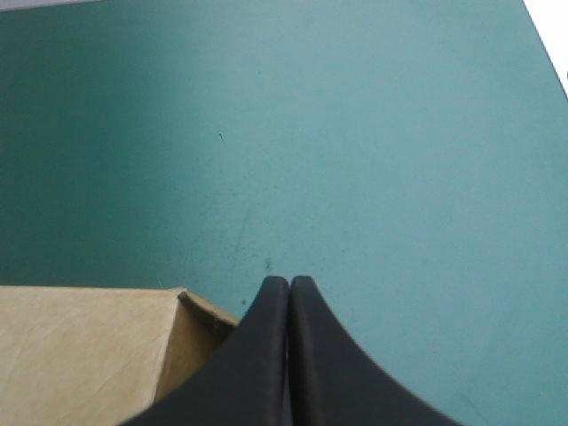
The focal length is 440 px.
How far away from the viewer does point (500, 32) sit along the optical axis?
1.565 feet

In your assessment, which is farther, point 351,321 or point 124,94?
point 124,94

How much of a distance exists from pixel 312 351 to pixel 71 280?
0.366 meters

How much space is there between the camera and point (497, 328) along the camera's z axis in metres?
0.355

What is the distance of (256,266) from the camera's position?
1.265 feet

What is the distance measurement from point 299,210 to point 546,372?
9.16 inches

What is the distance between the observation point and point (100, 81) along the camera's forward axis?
47.8 centimetres

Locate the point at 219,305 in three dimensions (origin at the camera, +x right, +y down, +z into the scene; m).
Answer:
(-0.054, 0.096, 0.373)

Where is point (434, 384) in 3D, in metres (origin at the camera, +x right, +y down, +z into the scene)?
(0.116, 0.148, 0.340)

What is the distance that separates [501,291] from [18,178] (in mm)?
456

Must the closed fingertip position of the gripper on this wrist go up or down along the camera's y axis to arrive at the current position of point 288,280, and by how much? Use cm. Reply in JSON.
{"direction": "down", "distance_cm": 4.4}

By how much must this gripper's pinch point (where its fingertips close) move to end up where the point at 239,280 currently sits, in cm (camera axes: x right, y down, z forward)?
(-3.9, 4.4, 25.9)

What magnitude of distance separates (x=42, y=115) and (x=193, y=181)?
18.3cm

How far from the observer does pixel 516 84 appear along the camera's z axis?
0.449 metres

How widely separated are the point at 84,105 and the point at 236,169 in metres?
0.183

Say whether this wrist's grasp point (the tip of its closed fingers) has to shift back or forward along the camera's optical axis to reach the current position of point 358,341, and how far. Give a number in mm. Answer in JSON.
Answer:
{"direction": "forward", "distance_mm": 233}

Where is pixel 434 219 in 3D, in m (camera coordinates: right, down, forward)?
(0.135, 0.024, 0.394)

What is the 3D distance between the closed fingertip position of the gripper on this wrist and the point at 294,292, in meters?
0.018

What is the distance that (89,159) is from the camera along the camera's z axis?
439mm

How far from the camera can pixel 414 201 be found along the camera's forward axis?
40.2cm

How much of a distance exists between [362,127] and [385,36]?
11.9cm

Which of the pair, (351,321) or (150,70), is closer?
(351,321)

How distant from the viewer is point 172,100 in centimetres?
46.3

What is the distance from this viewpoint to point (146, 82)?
475 mm
